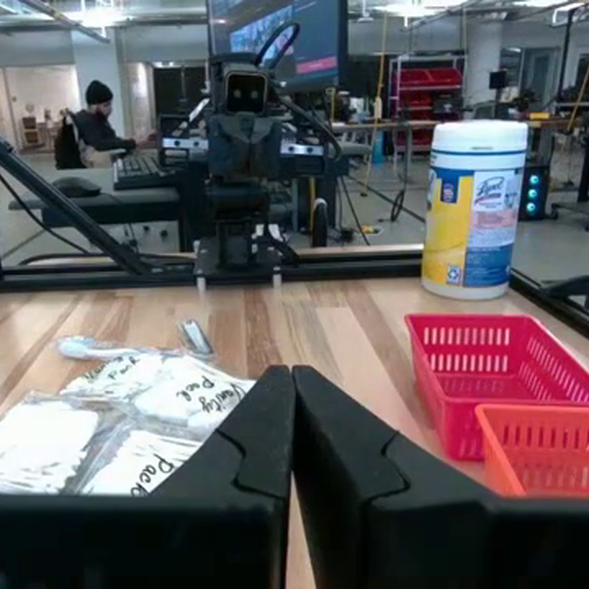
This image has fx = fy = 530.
The axial distance from the jaws to the orange basket at (562, 450) is 7 in.
To line the gripper up with the orange basket at (562, 450), it needs to move 8 in to the right.
The gripper, to aim squarely at the orange basket at (562, 450), must move in the image down.
